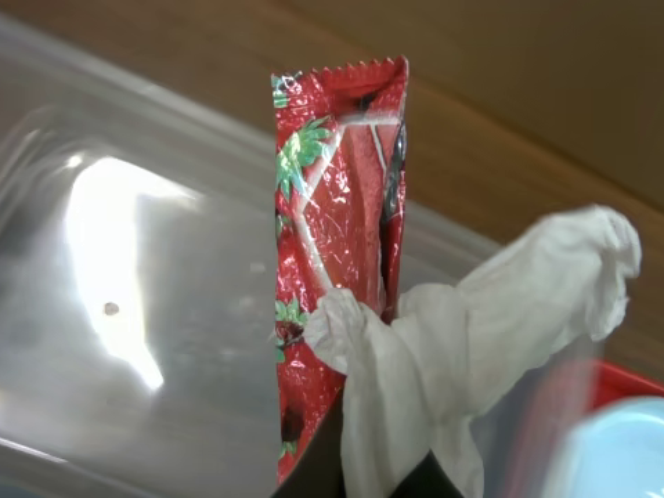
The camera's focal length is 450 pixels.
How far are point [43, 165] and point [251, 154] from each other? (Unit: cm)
11.4 centimetres
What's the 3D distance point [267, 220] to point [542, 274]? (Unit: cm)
21.4 centimetres
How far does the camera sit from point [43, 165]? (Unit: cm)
26.6 centimetres
